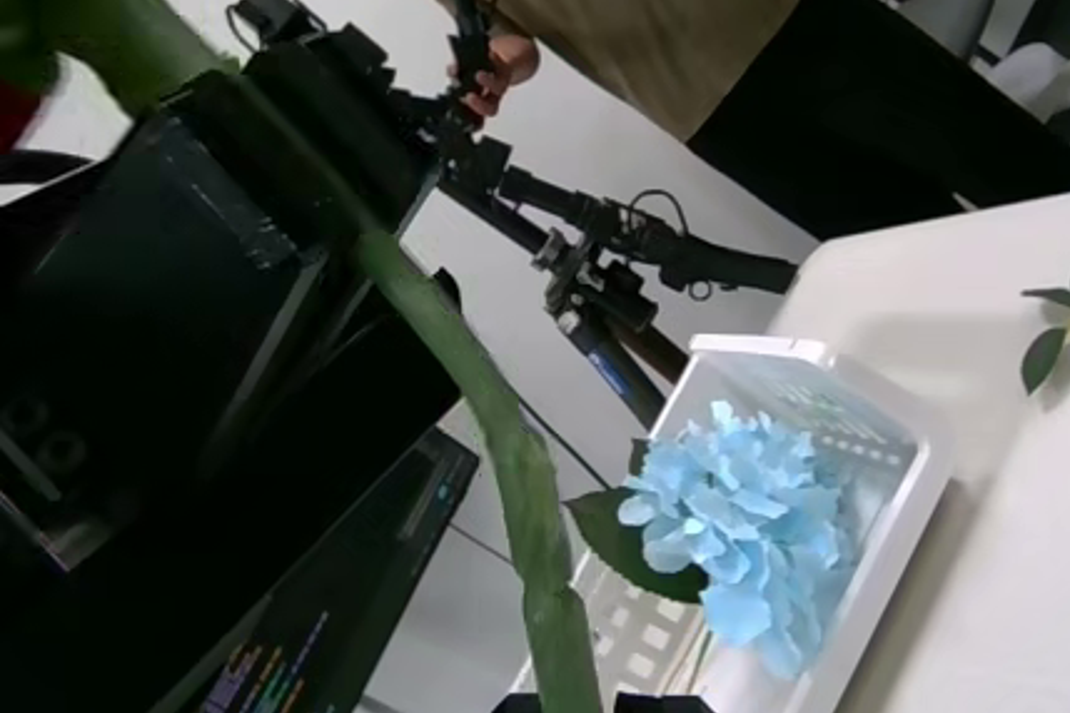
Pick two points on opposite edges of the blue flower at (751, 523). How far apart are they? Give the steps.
Actual size ≈ 14.3 cm
Edge pixels: (674, 441), (832, 610)
Apparent size = √((832 − 674)² + (610 − 441)²) = 231 px
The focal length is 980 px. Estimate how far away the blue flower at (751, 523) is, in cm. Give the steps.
Distance = focal length × actual size / apparent size = 980 × 14.3 / 231 = 60.7 cm
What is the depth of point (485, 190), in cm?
103.3
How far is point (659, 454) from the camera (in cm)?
63.9
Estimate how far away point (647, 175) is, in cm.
240.7
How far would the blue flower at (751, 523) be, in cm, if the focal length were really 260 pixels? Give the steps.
Distance = focal length × actual size / apparent size = 260 × 14.3 / 231 = 16.1 cm
